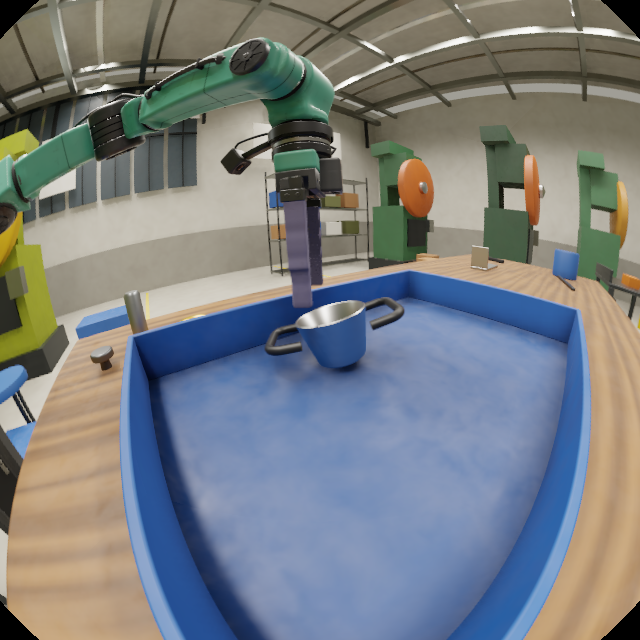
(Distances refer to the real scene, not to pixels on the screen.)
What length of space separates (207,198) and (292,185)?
6.199m

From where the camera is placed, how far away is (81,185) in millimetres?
3089

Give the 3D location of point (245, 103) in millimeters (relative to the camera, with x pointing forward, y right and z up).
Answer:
(4758, -1920, 5580)

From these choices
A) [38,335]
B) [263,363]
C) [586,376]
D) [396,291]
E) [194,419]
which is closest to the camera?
[586,376]

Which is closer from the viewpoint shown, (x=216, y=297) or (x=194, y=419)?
(x=194, y=419)

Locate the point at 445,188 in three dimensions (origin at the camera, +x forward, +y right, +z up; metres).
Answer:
(6.398, 3.784, 3.965)

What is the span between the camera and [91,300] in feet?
13.078

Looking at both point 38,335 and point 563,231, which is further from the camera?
point 563,231

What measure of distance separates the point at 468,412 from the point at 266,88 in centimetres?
34.1

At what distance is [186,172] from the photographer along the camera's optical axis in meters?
4.522

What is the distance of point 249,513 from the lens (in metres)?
0.122

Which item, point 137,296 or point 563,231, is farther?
point 563,231

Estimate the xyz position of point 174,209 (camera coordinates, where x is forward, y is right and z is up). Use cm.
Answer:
(473.3, -325.3, 247.0)

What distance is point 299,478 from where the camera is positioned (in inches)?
5.89

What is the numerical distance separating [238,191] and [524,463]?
666.4 centimetres

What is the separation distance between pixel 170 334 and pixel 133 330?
0.618ft

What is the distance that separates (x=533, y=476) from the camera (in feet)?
0.374

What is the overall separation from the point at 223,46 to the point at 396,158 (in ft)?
15.041

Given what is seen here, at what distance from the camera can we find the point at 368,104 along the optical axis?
223.37 inches

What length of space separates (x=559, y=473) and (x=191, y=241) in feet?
20.428

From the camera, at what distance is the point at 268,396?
23.9cm

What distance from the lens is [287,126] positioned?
0.634 ft

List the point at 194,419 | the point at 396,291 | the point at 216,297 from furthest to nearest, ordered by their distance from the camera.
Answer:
1. the point at 216,297
2. the point at 396,291
3. the point at 194,419
